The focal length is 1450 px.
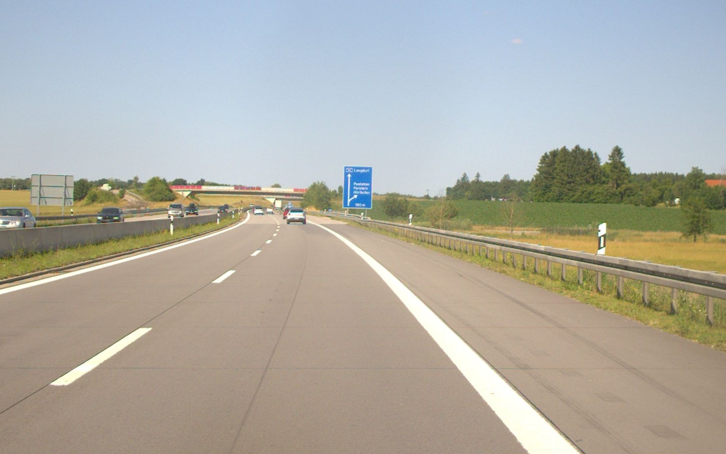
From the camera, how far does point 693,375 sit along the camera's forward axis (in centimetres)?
1349

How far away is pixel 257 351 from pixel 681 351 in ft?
15.0

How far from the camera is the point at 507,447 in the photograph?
30.3 feet

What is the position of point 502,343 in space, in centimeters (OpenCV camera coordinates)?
(160, 133, 1670)

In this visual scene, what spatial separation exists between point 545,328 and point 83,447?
10.3 meters

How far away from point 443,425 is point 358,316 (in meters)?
10.00

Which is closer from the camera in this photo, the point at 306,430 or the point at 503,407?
the point at 306,430

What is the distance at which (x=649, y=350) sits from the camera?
15.7m

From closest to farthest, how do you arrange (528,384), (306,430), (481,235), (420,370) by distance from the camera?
(306,430), (528,384), (420,370), (481,235)

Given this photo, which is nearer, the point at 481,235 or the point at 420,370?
the point at 420,370

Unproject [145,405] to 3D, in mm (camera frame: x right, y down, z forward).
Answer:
(-1676, 1365, 11192)

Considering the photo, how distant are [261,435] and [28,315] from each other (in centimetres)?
1118

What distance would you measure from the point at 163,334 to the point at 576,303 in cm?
857

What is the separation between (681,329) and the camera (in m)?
18.6

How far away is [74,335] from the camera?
17329 millimetres

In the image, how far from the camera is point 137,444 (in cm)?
946

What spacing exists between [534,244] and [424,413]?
84.2 feet

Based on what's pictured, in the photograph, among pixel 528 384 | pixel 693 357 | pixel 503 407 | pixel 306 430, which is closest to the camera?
pixel 306 430

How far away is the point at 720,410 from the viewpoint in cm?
1110

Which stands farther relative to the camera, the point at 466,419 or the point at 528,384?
the point at 528,384

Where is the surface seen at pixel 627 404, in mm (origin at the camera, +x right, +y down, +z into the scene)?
(2095, 1394, 11550)

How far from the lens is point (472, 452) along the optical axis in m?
9.09

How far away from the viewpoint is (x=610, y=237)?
25629 millimetres
